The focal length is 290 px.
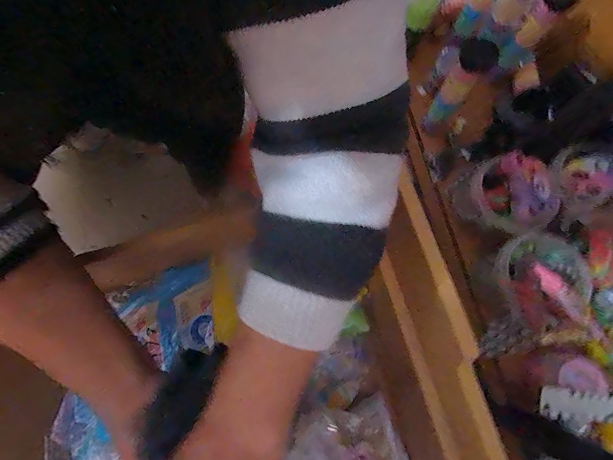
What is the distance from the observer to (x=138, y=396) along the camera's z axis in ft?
0.905

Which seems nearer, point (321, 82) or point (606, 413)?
point (321, 82)

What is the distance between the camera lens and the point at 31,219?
0.967 feet

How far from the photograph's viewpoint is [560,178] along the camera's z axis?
17.37 inches

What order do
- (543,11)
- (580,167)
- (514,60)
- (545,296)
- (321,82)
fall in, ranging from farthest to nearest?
(514,60) > (543,11) > (580,167) > (545,296) > (321,82)

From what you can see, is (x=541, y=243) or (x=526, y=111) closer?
(x=541, y=243)

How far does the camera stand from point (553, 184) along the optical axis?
44.6cm

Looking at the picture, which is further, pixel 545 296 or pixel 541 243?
pixel 541 243

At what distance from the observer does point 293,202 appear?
0.193 metres

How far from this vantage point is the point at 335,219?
0.600ft

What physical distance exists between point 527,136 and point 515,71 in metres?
0.134

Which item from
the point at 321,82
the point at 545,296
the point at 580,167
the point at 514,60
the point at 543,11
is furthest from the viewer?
the point at 514,60

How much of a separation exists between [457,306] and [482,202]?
24.6cm

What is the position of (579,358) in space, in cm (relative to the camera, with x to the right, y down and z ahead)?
(39.8, 18.7, 42.3)

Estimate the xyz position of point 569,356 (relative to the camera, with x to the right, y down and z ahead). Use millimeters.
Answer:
(387, 186, 427)

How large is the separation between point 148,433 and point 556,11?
79.2 centimetres

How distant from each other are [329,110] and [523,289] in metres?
0.424

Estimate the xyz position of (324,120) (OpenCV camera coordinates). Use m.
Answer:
(0.011, -0.066, 0.175)

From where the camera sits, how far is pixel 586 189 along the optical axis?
42.9cm

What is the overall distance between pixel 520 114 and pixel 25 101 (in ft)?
2.613

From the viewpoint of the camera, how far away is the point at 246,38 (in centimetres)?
16.9

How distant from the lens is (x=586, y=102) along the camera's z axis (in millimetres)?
480
